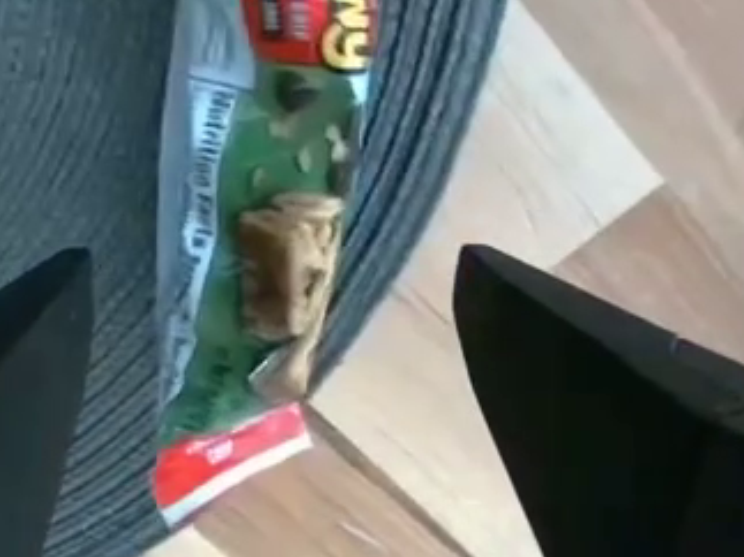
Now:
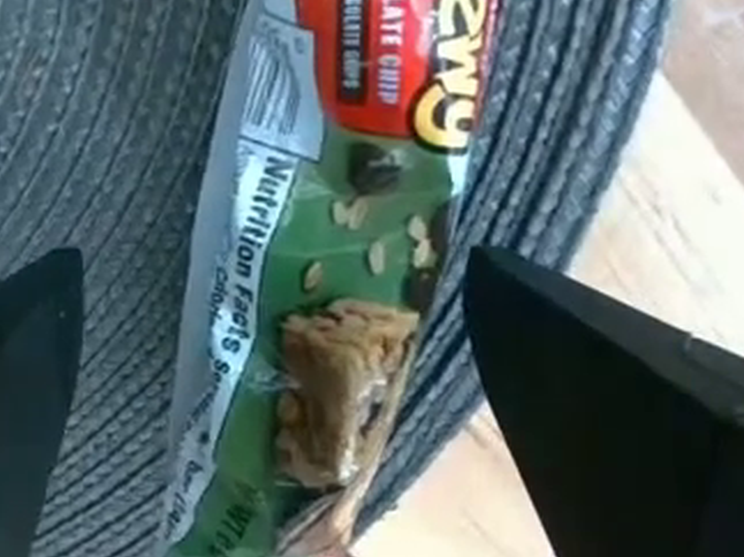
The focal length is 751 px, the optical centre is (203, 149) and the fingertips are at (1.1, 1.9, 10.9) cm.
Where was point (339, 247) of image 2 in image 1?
[275, 154]
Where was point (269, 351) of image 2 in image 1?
[229, 242]
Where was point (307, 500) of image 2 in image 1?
[269, 351]
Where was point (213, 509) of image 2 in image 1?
[198, 370]
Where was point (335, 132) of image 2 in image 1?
[263, 66]
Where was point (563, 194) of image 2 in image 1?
[447, 98]
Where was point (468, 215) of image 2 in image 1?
[377, 122]
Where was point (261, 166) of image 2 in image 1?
[209, 99]
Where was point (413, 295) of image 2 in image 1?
[334, 184]
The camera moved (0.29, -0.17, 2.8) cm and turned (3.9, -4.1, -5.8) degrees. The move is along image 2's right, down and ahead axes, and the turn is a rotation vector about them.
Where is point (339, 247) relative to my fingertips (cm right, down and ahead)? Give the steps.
Match in image 1: (275, 154)
Lens distortion: small
With the camera's turn undone = (275, 154) rotated by (-3.9, 4.1, 5.8) degrees = (326, 216)
Disparity in y = 216 - 247 = -31 px
Pixels from centre = 216 - 149 = 67 px
Depth = (focal length * move down - pixels from centre * move ahead) / disparity = (751 * (-0.17) - 67 * 2.8) / (-31) = (-127.67 - 187.6) / (-31) = -315.27 / (-31) = 10.2 cm
Right of the camera = (x - centre x) * depth / focal length = (339 - 203) * 10.2 / 751 = 1.8 cm
Down from the camera = (y - centre y) * depth / focal length = (247 - 149) * 10.2 / 751 = 1.3 cm
From the fingertips = (right, down, depth) - fingertips = (1.8, 1.3, 10.2) - (1.1, 1.9, 10.9) = (0.7, -0.6, -0.7) cm
Is that point where the fingertips would close? yes
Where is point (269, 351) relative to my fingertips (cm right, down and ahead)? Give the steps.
Match in image 1: (229, 242)
Lens distortion: small
With the camera's turn undone = (229, 242) rotated by (-3.9, 4.1, 5.8) degrees = (271, 300)
Disparity in y = 300 - 351 = -51 px
Pixels from centre = 300 - 149 = 151 px
Depth = (focal length * move down - pixels from centre * move ahead) / disparity = (751 * (-0.17) - 151 * 2.8) / (-51) = (-127.67 - 422.8) / (-51) = -550.47 / (-51) = 10.8 cm
Right of the camera = (x - centre x) * depth / focal length = (269 - 203) * 10.8 / 751 = 0.9 cm
Down from the camera = (y - centre y) * depth / focal length = (351 - 149) * 10.8 / 751 = 2.9 cm
From the fingertips = (right, down, depth) - fingertips = (0.9, 2.9, 10.8) - (1.1, 1.9, 10.9) = (-0.2, 1.0, -0.1) cm
Is that point where the fingertips would close? yes
